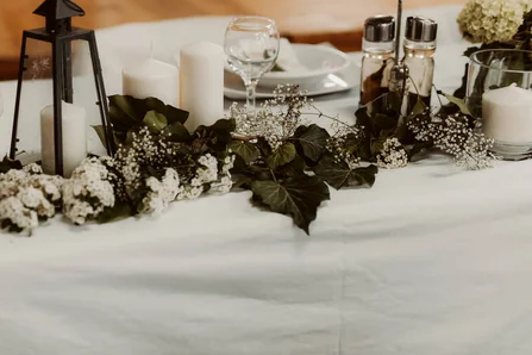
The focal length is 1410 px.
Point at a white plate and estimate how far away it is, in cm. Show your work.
Location: (304, 85)
Opposite edges: (225, 91), (360, 78)
Size in the image = √((360 − 225)² + (91 − 78)²) = 136 px
Physical size ≈ 24.3 cm
Distance from the camera = focal length × physical size ÷ size in the image = 1410 × 24.3 ÷ 136 = 251.9 cm
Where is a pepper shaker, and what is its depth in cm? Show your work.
Location: (376, 58)
Opposite edges: (370, 109), (382, 16)
Size in the image = √((382 − 370)² + (109 − 16)²) = 94 px
Physical size ≈ 15.2 cm
Distance from the camera = focal length × physical size ÷ size in the image = 1410 × 15.2 ÷ 94 = 228.0 cm
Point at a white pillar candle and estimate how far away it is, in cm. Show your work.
Location: (202, 83)
Opposite edges: (201, 42), (202, 124)
Size in the image = √((202 − 201)² + (124 − 42)²) = 82 px
Physical size ≈ 12.7 cm
Distance from the camera = focal length × physical size ÷ size in the image = 1410 × 12.7 ÷ 82 = 218.4 cm
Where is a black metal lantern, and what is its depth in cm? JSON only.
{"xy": [52, 78], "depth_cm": 200.1}
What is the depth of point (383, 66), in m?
2.286
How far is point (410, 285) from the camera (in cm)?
209.1
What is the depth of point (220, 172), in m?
2.074
